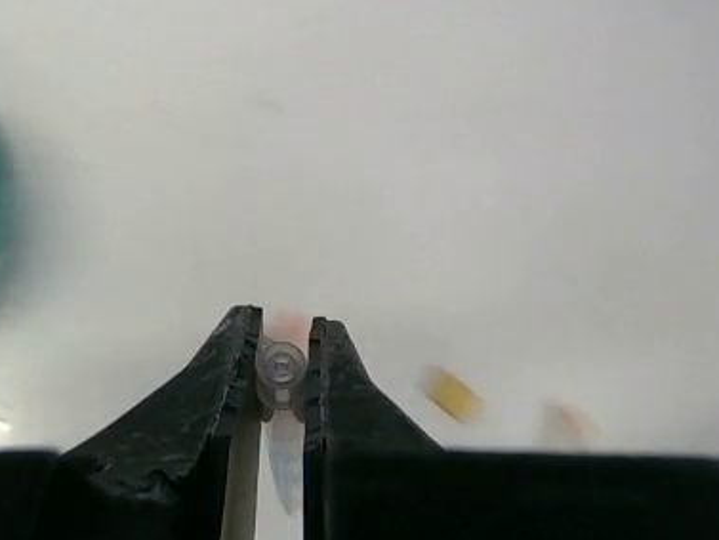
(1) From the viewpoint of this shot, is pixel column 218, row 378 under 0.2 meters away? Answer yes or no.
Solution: Yes.
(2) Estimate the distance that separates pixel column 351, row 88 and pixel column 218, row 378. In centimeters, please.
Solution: That's roughly 48.1 centimeters.
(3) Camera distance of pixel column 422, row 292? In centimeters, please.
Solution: Somewhere near 55.1 centimeters.
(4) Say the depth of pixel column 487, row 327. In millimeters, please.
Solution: Maybe 565 millimeters.
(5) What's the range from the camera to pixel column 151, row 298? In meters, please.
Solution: Approximately 0.479 meters.
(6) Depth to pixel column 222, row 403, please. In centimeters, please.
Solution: I'd estimate 9.6 centimeters.
